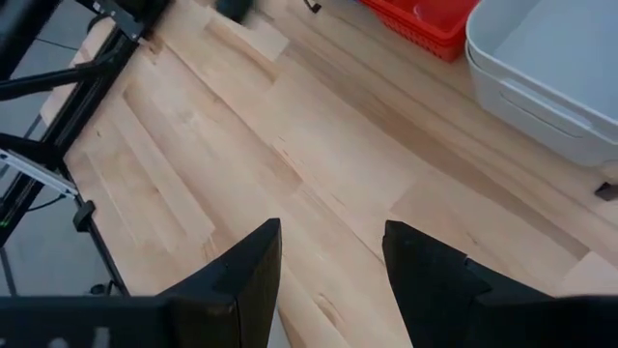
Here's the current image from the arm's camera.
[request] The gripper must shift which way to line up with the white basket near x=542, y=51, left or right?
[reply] Right
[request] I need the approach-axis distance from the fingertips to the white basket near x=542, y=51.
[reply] 8.3in
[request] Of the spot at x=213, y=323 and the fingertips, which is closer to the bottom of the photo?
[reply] The spot at x=213, y=323
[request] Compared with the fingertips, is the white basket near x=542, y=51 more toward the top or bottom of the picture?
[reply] Top
